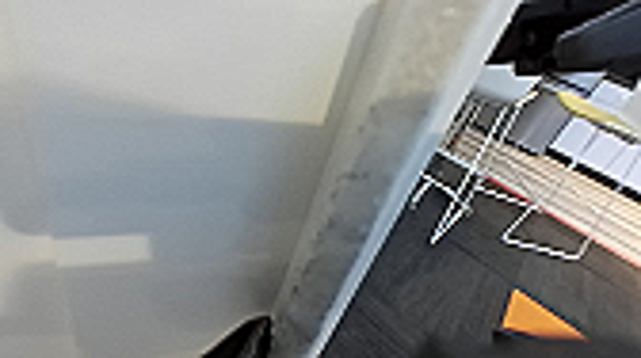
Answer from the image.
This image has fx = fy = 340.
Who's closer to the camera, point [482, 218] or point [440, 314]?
Point [440, 314]

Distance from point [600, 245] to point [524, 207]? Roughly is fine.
0.5 m

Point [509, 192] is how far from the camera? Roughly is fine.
2.4 m

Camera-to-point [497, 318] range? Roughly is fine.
1.5 m

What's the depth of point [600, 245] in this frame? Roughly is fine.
2.3 m

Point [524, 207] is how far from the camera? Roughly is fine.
2.4 m

